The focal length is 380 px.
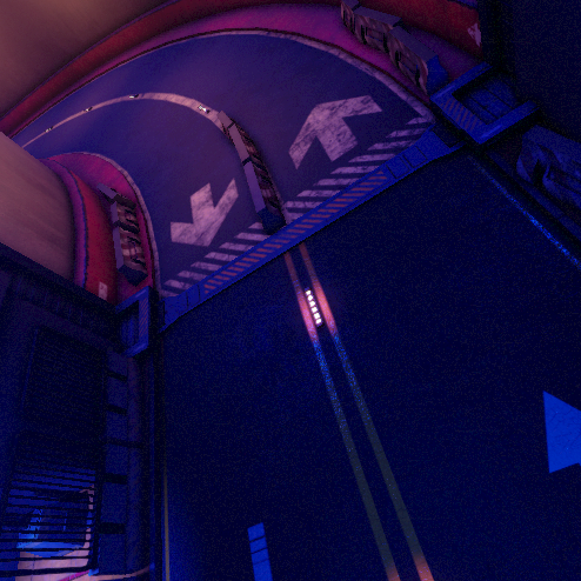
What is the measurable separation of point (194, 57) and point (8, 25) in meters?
23.1

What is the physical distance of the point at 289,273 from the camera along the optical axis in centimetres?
989

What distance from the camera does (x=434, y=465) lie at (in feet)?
19.3

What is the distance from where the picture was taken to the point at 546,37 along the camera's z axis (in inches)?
270

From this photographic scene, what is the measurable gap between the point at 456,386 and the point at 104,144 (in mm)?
24601

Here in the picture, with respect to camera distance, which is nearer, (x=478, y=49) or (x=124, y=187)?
(x=478, y=49)

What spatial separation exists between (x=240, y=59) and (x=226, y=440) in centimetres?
1814

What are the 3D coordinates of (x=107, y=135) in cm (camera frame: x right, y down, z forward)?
(-1111, -931, 2415)

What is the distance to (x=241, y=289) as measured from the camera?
10.5 metres

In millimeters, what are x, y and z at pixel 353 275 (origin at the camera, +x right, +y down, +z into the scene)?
(1476, -309, 8773)

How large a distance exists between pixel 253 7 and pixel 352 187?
56.2 feet

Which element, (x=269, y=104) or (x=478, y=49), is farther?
(x=269, y=104)

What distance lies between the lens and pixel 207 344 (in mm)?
10116

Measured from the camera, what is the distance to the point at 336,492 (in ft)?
21.1

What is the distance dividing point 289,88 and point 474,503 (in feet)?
48.6

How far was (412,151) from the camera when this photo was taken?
9.79 metres

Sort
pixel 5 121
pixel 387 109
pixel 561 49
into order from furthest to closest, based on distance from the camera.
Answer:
1. pixel 5 121
2. pixel 387 109
3. pixel 561 49

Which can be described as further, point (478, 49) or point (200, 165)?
point (200, 165)

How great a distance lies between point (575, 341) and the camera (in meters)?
5.79

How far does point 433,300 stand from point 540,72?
480cm

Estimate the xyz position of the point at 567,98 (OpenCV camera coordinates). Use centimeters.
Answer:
(509, -350, 707)

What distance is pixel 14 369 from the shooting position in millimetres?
8424

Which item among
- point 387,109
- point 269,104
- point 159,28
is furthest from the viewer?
point 159,28
